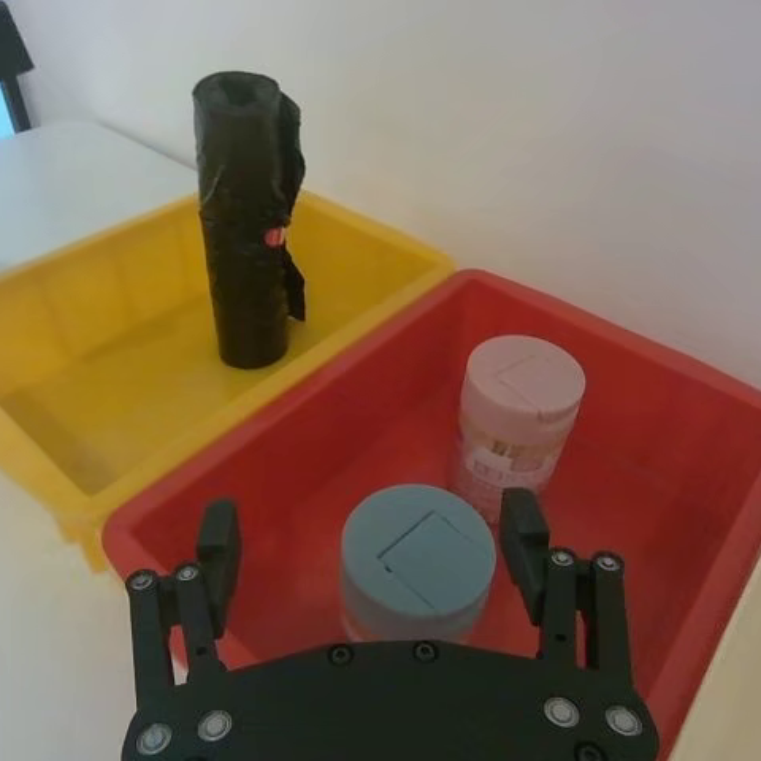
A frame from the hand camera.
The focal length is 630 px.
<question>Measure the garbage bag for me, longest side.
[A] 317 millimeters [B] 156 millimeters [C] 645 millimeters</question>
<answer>B</answer>
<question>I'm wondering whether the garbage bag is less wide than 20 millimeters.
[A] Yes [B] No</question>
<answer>B</answer>
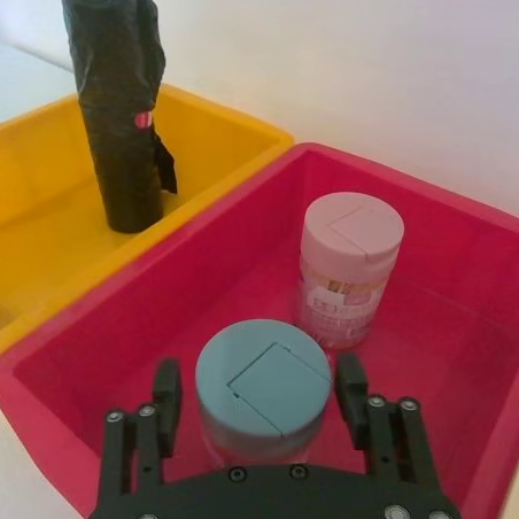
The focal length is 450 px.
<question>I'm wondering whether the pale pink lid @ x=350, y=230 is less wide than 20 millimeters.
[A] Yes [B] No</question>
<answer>B</answer>
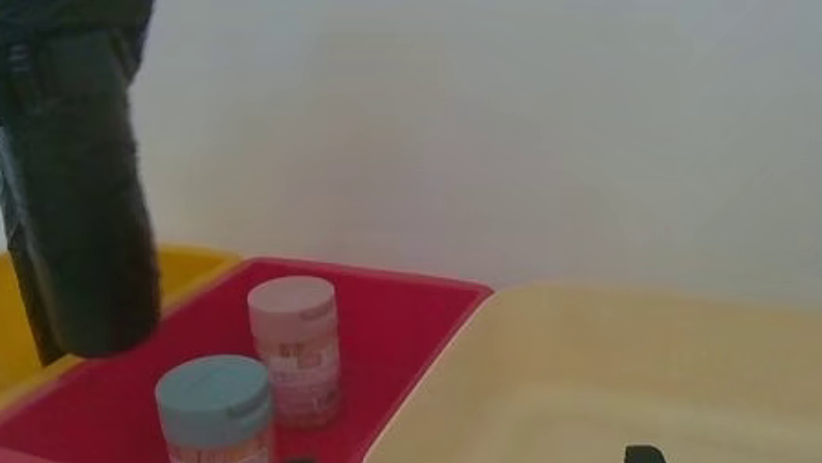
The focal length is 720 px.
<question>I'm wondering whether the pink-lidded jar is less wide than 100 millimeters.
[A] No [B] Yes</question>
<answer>B</answer>
